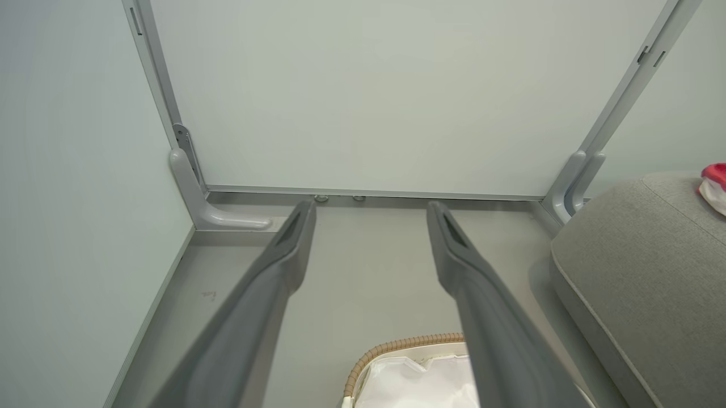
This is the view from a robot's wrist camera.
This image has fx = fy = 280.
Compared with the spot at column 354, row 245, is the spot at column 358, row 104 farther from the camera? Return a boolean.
False
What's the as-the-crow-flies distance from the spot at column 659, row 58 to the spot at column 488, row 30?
433 millimetres.
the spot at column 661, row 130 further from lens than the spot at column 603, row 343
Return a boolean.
True
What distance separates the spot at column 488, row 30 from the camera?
510 millimetres.
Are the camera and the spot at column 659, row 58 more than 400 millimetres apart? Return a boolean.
True
